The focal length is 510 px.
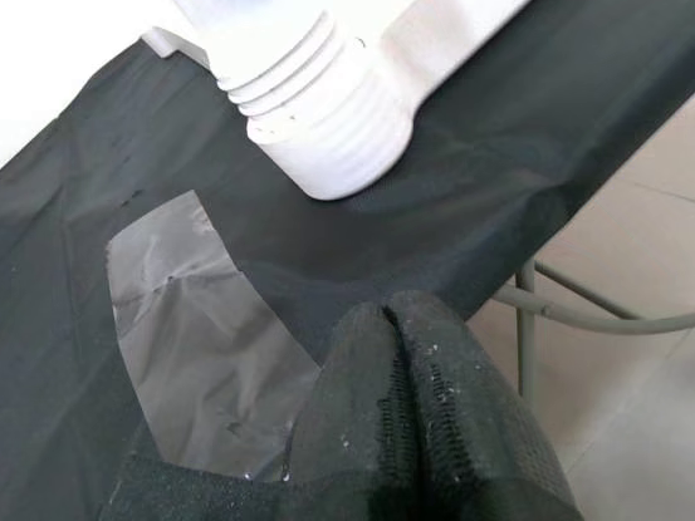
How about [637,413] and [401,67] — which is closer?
[401,67]

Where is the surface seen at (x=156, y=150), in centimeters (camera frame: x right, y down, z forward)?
(-15.8, -9.1, 42.3)

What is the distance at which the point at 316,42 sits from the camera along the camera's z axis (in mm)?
181

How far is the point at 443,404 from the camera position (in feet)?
0.212

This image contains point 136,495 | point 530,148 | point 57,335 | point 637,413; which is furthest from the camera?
point 637,413

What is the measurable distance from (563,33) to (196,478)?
8.70 inches

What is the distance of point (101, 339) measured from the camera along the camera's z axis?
275mm

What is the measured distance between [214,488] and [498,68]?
8.16 inches

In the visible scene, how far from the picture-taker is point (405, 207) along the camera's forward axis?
0.674 ft

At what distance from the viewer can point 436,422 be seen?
64mm

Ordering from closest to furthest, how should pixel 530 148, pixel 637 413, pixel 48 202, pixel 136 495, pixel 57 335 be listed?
pixel 136 495
pixel 530 148
pixel 57 335
pixel 48 202
pixel 637 413

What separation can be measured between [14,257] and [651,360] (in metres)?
0.853

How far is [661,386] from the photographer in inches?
30.00

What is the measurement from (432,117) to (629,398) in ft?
2.398

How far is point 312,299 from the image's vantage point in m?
0.205

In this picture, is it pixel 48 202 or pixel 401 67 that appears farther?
pixel 48 202

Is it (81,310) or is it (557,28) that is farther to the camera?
(81,310)

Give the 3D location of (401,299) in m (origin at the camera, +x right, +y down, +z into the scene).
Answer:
(0.010, 0.007, 0.092)

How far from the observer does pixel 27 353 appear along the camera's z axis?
1.052ft

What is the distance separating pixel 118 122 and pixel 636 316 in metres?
0.815

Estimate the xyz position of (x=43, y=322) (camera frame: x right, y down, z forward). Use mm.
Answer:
(-199, 40, 335)

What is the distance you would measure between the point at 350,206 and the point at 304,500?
0.175 metres

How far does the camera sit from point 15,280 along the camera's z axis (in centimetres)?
42.0
